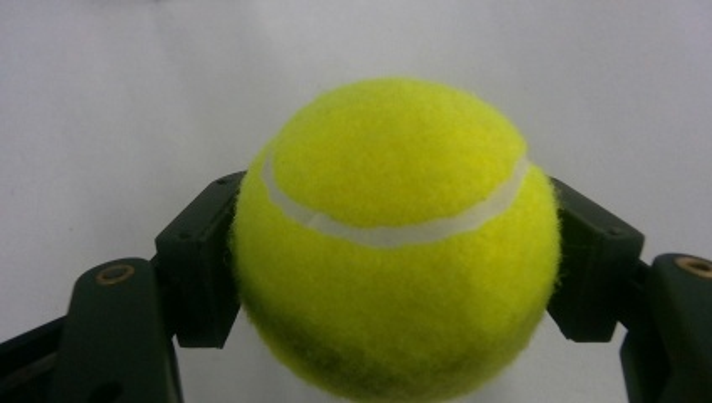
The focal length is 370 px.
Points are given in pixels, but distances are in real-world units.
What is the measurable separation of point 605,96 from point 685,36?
3.8 cm

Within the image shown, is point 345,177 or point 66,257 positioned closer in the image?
point 345,177

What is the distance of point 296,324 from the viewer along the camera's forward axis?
64 millimetres

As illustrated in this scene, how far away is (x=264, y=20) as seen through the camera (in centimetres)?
14.6

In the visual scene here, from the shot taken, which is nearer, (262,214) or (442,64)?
(262,214)

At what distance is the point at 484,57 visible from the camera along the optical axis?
5.63 inches

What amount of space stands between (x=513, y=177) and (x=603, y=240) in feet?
0.081

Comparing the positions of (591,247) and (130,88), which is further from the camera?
(130,88)

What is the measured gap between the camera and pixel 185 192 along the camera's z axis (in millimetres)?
145

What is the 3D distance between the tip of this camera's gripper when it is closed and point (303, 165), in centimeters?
5.0

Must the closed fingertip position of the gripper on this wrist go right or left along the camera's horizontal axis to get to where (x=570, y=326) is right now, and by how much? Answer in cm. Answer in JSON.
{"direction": "right", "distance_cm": 4.0}

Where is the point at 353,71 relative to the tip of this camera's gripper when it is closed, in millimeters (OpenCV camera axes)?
(-9, -60, 32)

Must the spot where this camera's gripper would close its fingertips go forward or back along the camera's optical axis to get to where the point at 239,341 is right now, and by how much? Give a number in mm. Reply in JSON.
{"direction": "forward", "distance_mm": 32}

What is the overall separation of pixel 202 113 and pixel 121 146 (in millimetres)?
36

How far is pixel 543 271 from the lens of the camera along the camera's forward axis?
0.068m

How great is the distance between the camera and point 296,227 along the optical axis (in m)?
0.065

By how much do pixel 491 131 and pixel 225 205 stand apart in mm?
61

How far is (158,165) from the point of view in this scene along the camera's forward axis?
146 millimetres

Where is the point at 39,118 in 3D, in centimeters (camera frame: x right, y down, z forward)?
(-12.9, -3.4, 14.8)

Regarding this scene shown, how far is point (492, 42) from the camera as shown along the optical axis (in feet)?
0.469

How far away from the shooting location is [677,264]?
70 mm

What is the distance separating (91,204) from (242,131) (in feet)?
0.224

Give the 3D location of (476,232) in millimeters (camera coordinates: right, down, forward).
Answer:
(21, 5, 61)

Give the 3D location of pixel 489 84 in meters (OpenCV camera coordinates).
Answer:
(0.053, -0.046, 0.143)

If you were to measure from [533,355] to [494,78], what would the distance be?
0.359 ft
